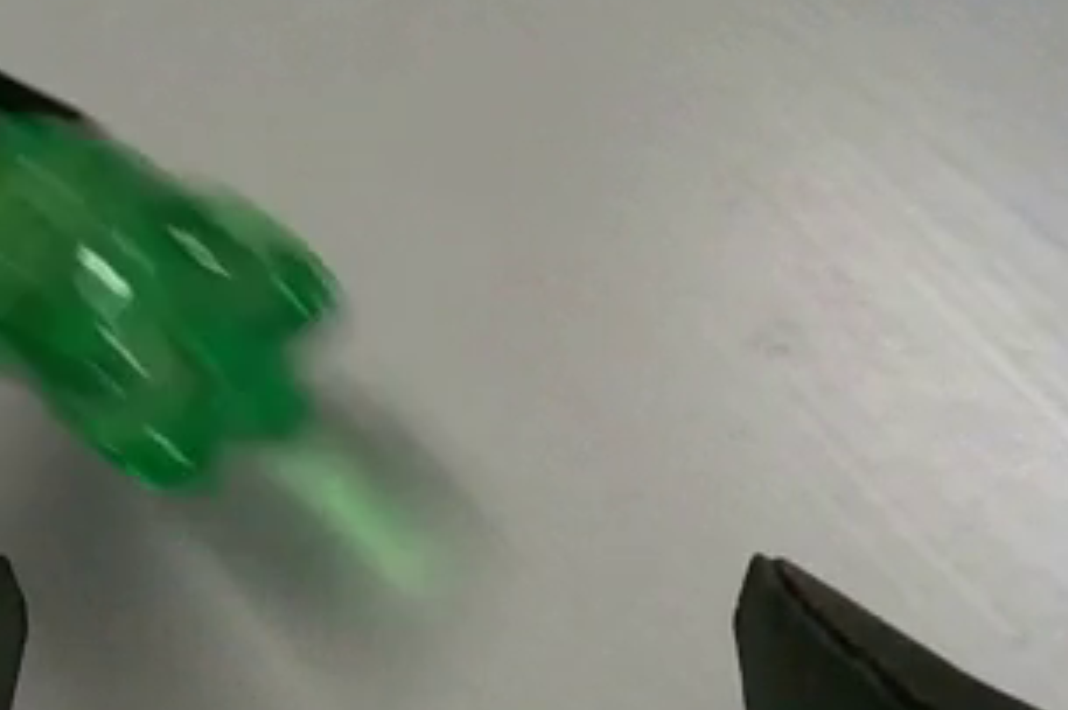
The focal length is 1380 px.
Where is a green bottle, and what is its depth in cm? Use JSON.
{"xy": [148, 299], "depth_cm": 26.7}
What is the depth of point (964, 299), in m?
0.332
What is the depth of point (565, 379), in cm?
36.7
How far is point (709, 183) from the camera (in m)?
0.363
